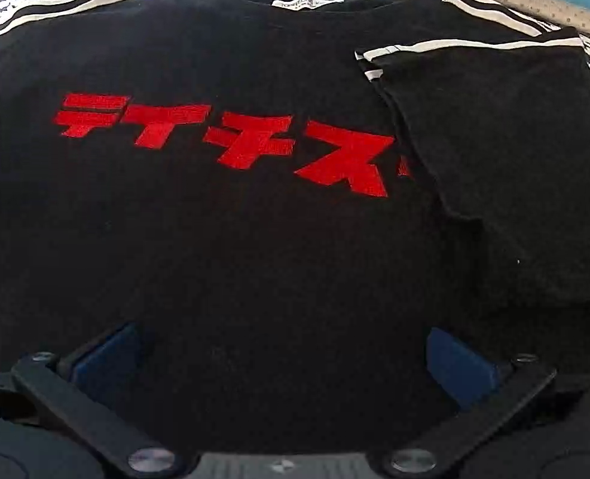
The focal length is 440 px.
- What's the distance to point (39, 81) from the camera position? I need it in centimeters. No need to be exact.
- 22 centimeters.
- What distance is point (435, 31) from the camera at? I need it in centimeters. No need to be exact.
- 22 centimeters.
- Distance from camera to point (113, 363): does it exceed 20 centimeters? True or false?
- False.
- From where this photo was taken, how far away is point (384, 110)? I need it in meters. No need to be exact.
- 0.20 meters.
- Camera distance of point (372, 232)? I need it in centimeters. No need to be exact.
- 17 centimeters.
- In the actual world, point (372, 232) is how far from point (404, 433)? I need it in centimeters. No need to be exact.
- 7 centimeters.
